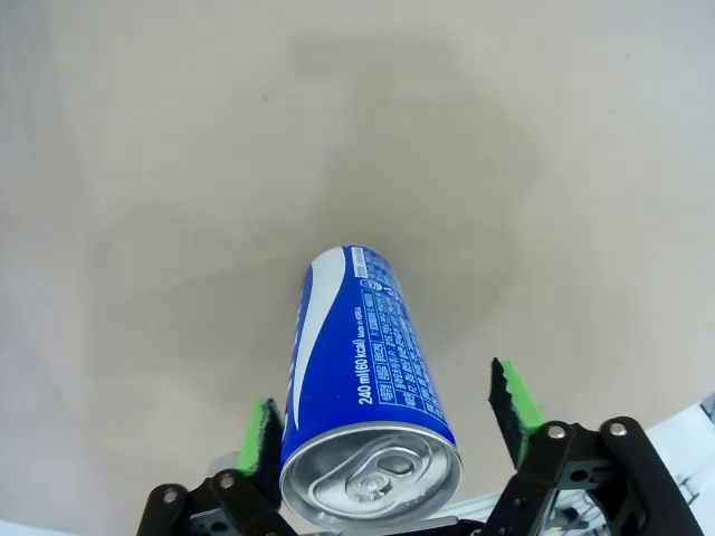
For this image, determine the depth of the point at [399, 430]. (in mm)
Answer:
About 91 millimetres
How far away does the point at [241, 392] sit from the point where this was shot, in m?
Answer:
About 0.248 metres
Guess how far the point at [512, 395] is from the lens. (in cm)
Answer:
About 11.3 centimetres
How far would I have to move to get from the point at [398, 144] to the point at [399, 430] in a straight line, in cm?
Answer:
About 14.6 centimetres
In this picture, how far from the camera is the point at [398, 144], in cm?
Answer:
About 19.5 centimetres
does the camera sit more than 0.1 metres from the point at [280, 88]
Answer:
Yes
